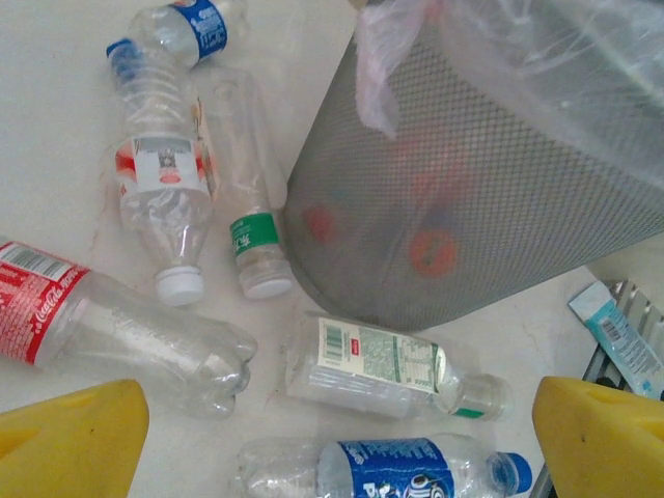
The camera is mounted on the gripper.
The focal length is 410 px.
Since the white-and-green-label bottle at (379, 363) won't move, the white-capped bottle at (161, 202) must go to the right in the image to meet it.
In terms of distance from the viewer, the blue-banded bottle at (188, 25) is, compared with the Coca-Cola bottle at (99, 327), farther.
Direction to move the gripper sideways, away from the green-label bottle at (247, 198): right.
